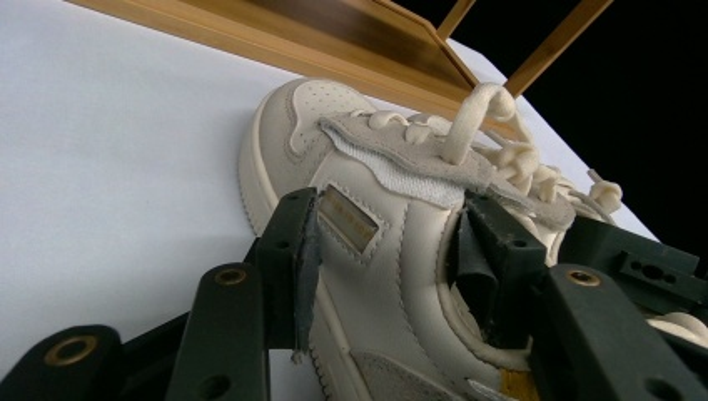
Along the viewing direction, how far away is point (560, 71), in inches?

About 43.1 inches.

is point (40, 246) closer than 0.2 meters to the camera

yes

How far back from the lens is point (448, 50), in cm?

43.7 centimeters from the camera.

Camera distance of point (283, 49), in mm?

Close to 221 millimeters.

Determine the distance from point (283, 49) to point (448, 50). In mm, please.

approx 281 millimeters

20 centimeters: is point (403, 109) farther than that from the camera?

yes

